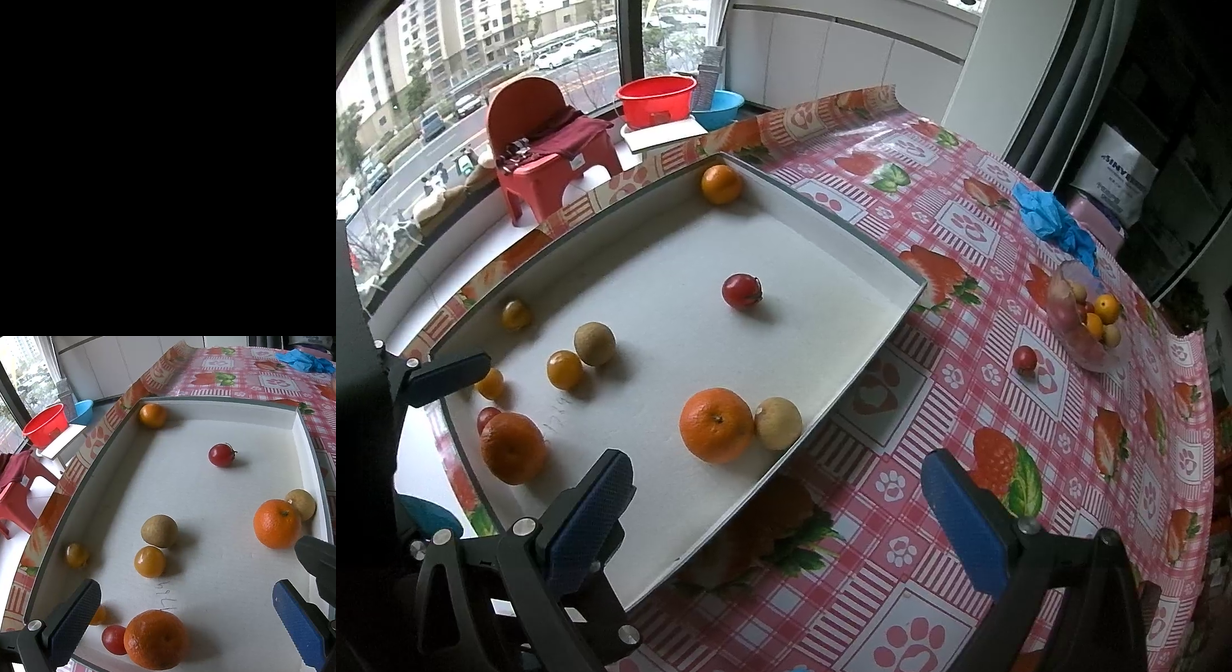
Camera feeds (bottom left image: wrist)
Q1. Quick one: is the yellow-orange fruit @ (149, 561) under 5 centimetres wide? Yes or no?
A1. Yes

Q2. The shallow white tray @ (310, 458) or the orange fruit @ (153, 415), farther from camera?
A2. The orange fruit, it's more distant.

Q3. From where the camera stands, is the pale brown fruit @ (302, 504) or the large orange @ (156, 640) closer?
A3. The large orange is closest.

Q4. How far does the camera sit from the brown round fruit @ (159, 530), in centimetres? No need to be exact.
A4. Around 15 centimetres.

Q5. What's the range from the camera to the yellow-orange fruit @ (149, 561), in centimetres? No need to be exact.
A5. Its depth is about 14 centimetres.

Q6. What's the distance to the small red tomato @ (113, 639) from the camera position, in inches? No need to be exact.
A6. Somewhere near 5 inches.

